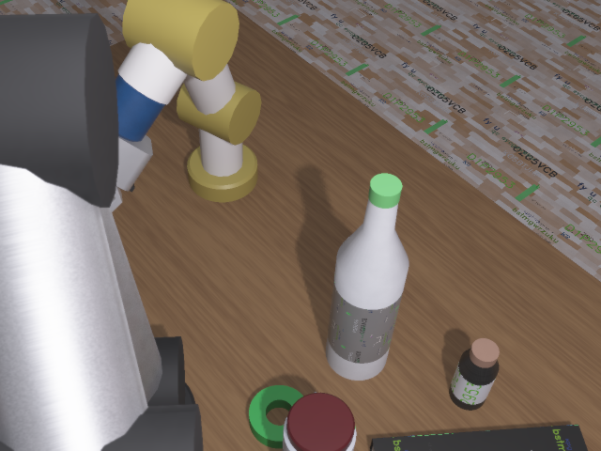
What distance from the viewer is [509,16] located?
8.407 ft

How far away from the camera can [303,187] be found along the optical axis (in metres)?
1.134

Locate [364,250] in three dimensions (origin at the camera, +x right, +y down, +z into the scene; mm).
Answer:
(64, 25, 773)

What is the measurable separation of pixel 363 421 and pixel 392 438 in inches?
1.93

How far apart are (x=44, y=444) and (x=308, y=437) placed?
42.5 centimetres

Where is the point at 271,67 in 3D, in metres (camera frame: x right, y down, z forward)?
(-0.049, -0.270, 1.316)

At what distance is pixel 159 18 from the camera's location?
72.1cm

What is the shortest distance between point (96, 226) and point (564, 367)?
0.741 meters

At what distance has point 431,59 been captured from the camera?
239.6cm

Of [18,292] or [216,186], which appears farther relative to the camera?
[216,186]

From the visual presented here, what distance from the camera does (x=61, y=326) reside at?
0.343 metres

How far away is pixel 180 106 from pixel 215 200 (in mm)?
153

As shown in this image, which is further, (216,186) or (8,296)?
(216,186)

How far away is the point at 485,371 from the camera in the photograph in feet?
2.797

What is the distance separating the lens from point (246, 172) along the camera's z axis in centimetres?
110.1

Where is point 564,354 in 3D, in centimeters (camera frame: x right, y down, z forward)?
(32.8, 16.0, 96.5)

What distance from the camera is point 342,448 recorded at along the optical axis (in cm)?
72.7

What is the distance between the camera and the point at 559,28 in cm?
252.7

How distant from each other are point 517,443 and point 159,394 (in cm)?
40.0

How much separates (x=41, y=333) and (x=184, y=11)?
449mm
